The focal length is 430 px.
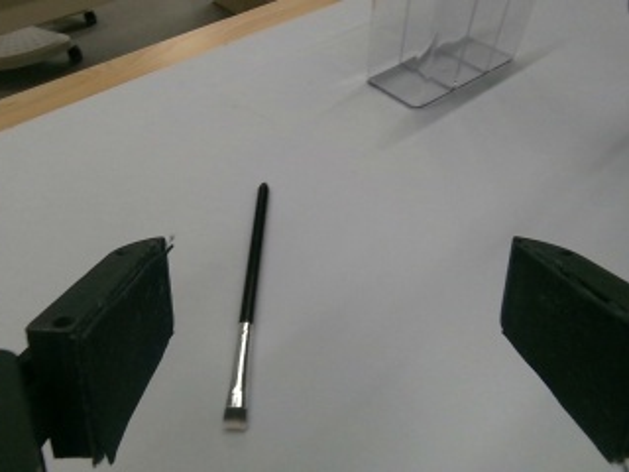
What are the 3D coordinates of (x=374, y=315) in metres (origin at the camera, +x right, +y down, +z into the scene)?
(0.030, 0.040, 0.216)

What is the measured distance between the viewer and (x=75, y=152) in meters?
0.305

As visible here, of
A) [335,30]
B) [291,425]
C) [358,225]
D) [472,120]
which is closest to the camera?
[291,425]

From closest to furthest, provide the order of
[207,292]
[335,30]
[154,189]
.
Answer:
[207,292] < [154,189] < [335,30]

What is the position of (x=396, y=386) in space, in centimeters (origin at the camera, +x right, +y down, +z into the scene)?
(3.6, 6.7, 19.3)

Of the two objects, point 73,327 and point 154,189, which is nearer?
point 73,327

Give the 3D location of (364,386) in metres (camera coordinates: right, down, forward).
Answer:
(0.022, 0.068, 0.193)

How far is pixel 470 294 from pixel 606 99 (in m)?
0.227

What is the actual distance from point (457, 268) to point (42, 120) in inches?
12.99

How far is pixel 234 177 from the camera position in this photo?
0.933 ft

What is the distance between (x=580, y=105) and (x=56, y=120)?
41.0 cm

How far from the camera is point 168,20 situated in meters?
1.830

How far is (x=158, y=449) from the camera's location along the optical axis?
0.175 metres

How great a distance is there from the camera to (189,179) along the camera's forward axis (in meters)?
0.284

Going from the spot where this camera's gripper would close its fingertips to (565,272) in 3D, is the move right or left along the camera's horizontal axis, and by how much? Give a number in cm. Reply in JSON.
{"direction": "right", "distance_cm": 4.2}

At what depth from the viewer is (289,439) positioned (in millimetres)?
178

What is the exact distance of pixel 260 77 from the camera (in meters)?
0.366

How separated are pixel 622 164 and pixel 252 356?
0.268m

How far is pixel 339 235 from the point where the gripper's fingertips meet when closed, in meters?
0.138

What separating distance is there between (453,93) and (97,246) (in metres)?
0.285

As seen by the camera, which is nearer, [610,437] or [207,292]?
[610,437]

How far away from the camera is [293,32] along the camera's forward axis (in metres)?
0.420

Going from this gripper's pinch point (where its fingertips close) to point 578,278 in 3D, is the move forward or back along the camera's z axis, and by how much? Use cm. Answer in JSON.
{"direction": "back", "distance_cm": 3.5}

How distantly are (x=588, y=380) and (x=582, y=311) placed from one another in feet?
0.039

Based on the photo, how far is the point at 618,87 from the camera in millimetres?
347

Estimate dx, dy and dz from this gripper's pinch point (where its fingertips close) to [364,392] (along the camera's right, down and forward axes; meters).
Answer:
(0.018, 0.062, 0.077)
